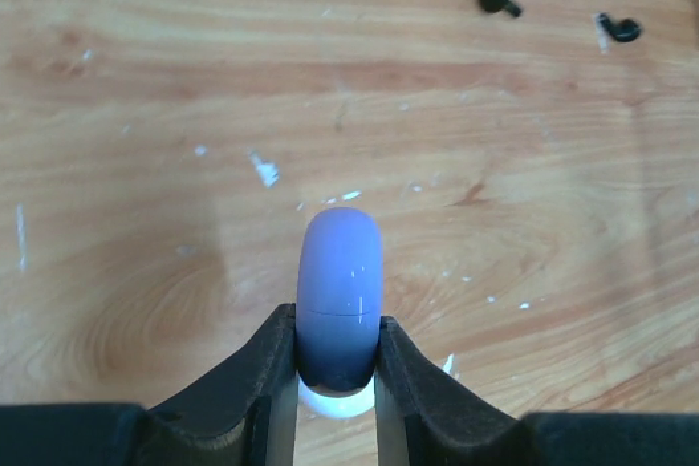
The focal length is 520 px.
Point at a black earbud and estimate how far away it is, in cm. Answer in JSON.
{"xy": [626, 29], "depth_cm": 33.4}
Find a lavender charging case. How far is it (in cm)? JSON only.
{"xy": [340, 271], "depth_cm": 11.9}
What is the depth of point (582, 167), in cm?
32.0
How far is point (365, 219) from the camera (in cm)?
13.1
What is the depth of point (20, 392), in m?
0.174
